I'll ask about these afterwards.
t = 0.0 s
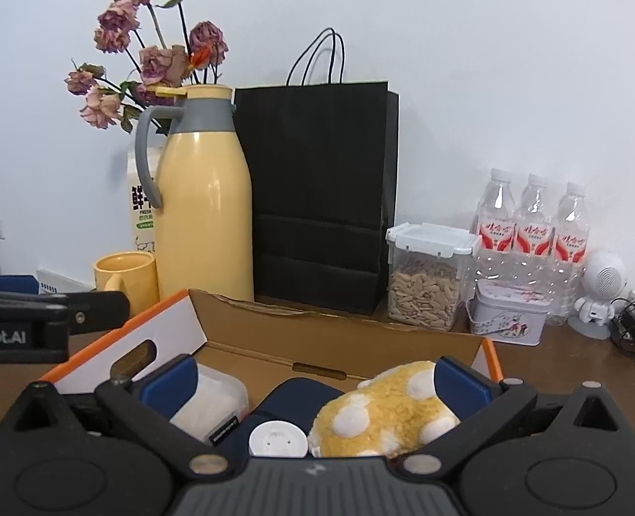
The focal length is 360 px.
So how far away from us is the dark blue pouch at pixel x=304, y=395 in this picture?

11.3in

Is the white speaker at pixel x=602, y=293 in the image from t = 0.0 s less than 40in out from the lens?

yes

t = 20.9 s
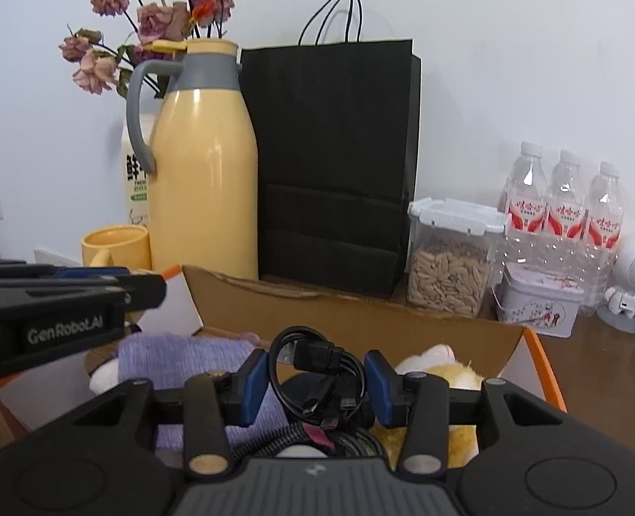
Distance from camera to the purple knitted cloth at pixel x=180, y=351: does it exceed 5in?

yes

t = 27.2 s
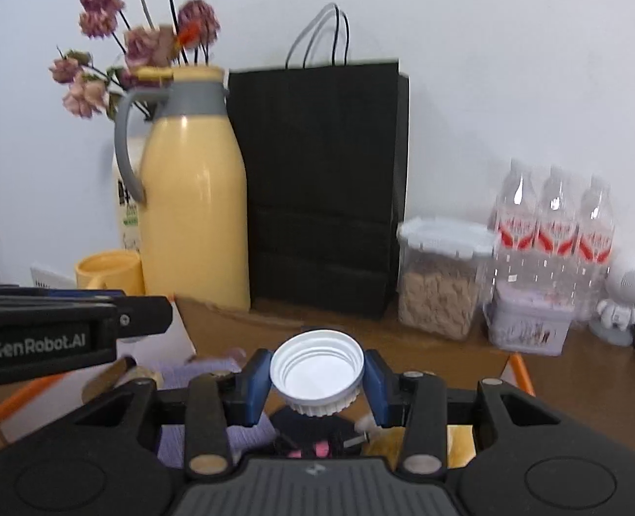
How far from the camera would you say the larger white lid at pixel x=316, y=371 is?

5.4in

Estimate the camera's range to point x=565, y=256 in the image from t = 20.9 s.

16.4in

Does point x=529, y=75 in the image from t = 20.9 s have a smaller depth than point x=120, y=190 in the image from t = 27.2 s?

yes

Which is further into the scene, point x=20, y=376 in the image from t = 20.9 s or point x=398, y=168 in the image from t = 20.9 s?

point x=398, y=168 in the image from t = 20.9 s

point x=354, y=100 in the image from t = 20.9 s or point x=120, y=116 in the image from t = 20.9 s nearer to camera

point x=354, y=100 in the image from t = 20.9 s

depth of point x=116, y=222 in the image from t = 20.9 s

31.2in

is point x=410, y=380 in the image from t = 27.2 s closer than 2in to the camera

no

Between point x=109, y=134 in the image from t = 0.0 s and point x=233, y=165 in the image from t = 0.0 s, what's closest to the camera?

point x=233, y=165 in the image from t = 0.0 s

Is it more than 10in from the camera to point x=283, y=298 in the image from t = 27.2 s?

yes

